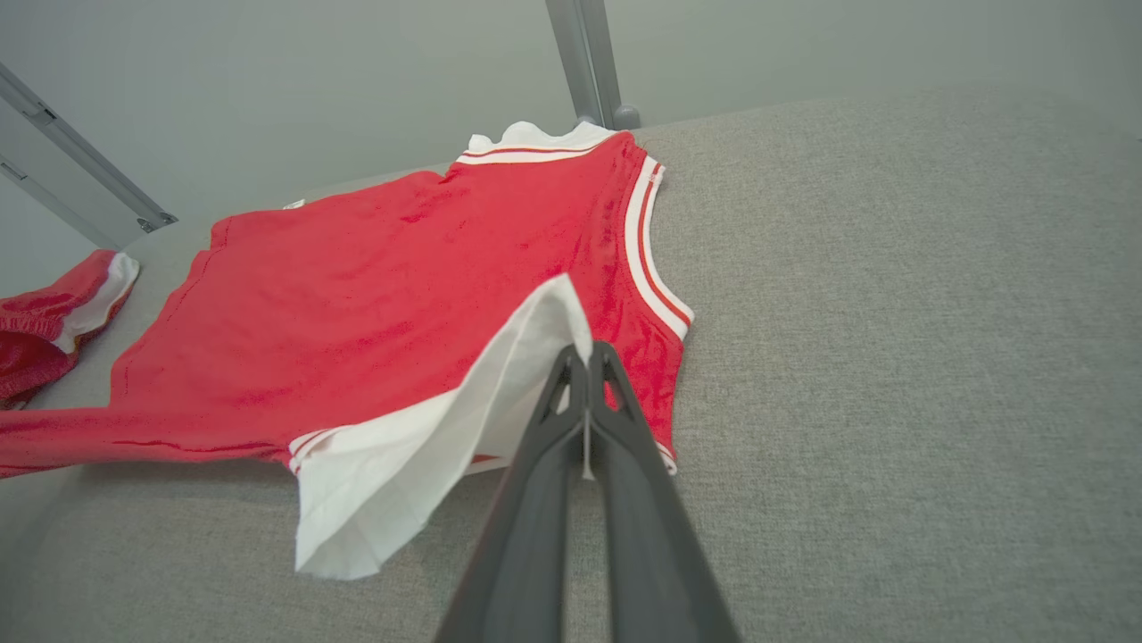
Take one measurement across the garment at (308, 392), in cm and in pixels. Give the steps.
Physical size ~ 36.1 cm
Opposite edges: (107, 459), (658, 276)
Apparent size = sqrt((658 - 107)**2 + (459 - 276)**2) = 581 px
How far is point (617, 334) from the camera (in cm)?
23.3
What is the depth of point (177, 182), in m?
0.894
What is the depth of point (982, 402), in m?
0.182
